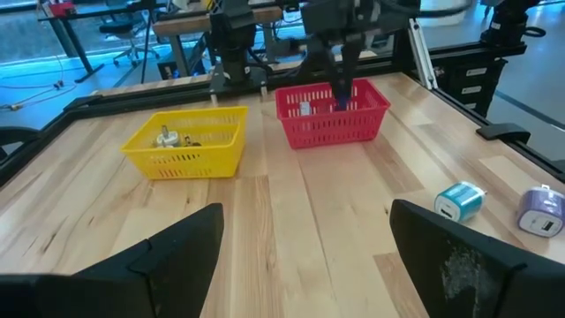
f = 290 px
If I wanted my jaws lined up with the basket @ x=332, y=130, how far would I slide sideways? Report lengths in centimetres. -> It's 5.6 cm right.
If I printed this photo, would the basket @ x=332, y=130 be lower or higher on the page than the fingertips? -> In the photo, the basket @ x=332, y=130 appears higher than the fingertips.
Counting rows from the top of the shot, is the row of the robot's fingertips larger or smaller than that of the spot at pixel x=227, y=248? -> The row number is smaller for the robot's fingertips.
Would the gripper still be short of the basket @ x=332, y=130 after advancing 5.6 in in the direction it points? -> Yes
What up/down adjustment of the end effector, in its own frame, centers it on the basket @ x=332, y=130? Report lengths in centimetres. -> Move the gripper 3.9 cm down.
